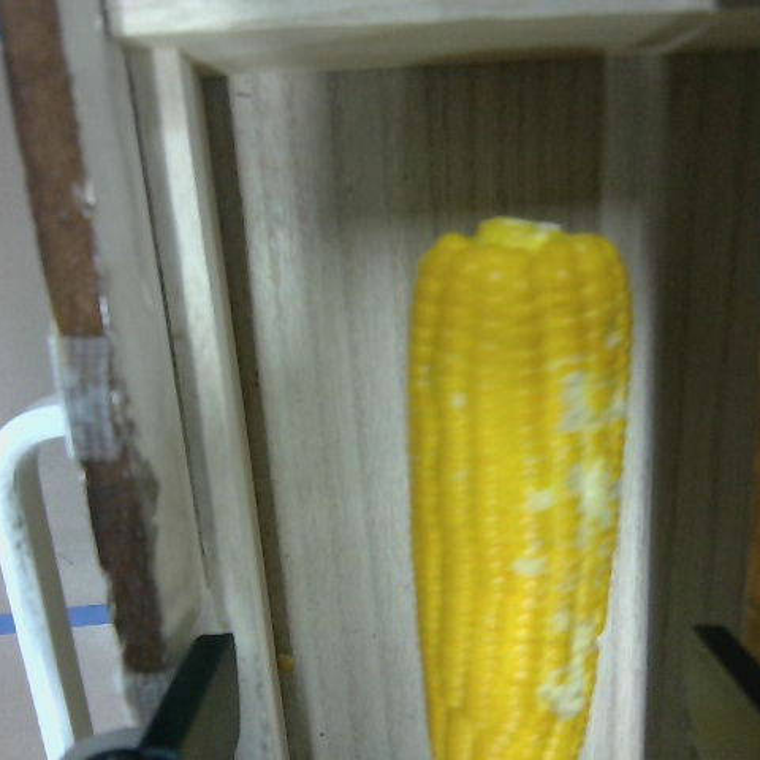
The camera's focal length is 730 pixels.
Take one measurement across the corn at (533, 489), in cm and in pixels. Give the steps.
Physical span ≈ 4.6 cm
Endpoints: (412, 489), (618, 489)
Apparent span = 618 - 412 = 206 px
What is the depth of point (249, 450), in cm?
20.5
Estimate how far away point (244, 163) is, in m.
0.185
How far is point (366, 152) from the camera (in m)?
0.188
